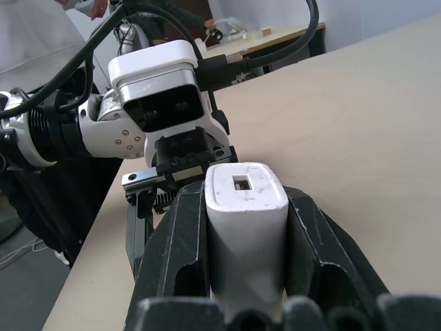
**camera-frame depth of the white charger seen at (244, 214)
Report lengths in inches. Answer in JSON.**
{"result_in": 2.6}

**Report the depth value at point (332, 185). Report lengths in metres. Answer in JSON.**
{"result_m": 0.227}

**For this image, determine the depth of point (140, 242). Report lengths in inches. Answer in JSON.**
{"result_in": 5.9}

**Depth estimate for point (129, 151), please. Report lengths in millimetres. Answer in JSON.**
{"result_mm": 252}

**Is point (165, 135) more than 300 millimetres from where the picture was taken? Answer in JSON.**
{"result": false}

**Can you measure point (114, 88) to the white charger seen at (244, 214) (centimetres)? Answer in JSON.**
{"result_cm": 10.8}

